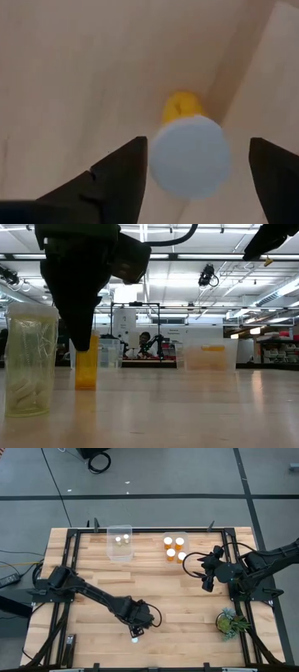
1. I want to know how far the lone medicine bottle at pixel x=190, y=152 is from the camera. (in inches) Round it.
3 inches
